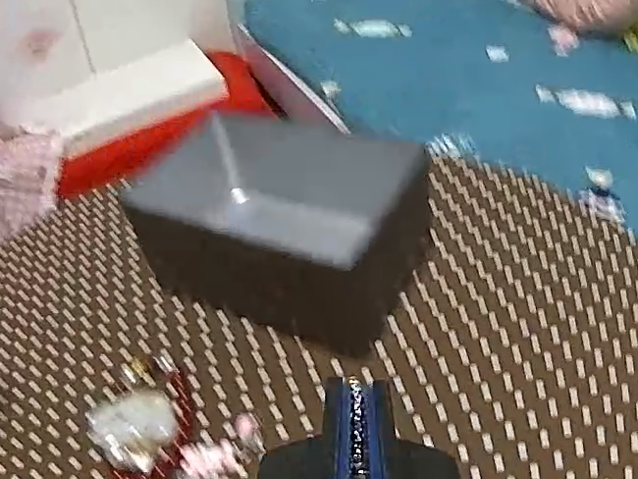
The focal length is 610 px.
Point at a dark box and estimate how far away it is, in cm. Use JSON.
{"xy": [323, 269], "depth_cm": 26.2}
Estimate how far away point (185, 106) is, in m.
1.260
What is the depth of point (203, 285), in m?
0.323
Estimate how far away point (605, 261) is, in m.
0.324
